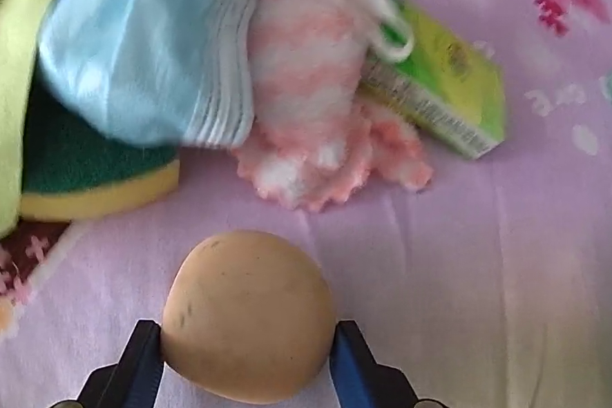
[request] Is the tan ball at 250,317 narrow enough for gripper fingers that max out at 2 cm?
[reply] No
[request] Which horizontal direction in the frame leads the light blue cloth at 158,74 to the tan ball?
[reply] right
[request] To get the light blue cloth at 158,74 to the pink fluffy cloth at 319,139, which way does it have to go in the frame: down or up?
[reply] down
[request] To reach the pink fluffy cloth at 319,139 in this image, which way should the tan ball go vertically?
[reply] up
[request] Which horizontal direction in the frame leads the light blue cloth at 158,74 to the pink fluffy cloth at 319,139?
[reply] right
